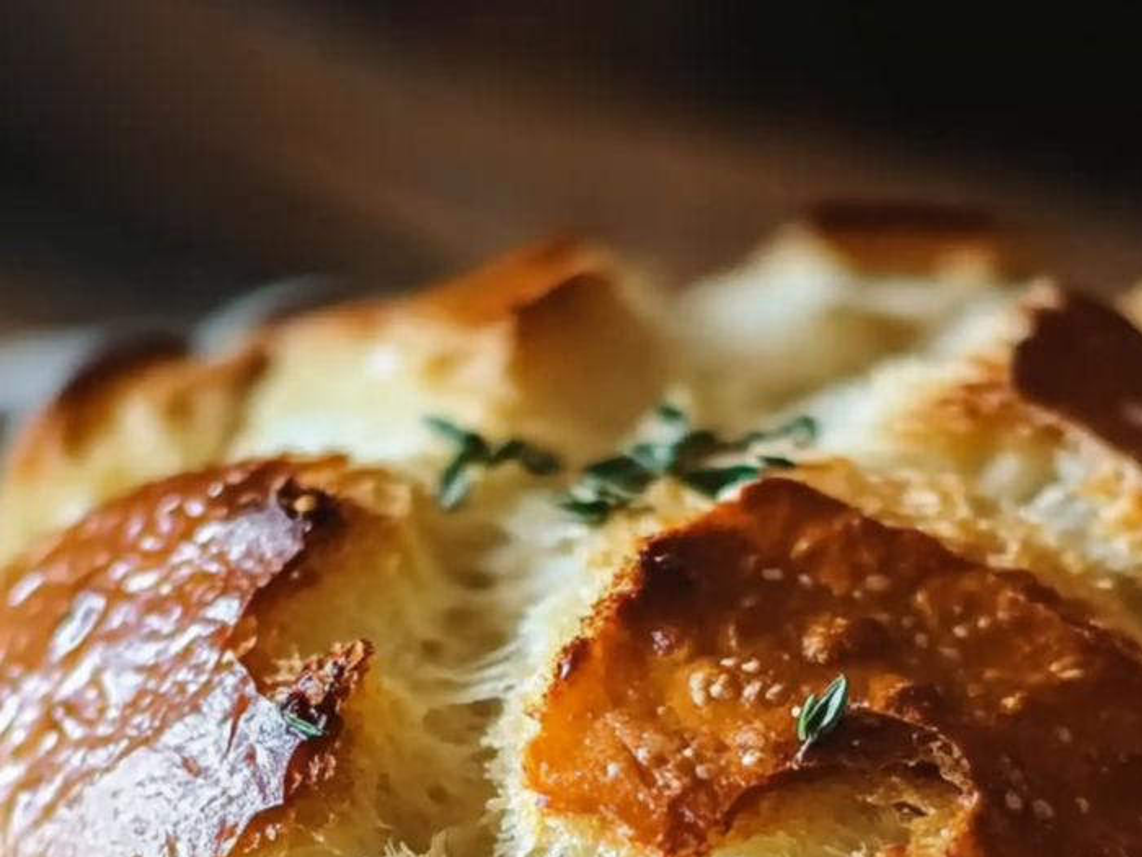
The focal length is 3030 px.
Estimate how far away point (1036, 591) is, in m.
0.39
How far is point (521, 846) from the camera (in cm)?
37.8
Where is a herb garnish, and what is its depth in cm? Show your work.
Location: (679, 464)
Edge pixels: (562, 497), (816, 430)
Size in the image = sqrt((816 - 562)^2 + (497 - 430)^2) = 263 px
Physical size ≈ 3.7 cm
Depth = focal length * physical size / size in the image = 3030 * 3.7 / 263 = 42.6 cm
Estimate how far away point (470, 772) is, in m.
0.39
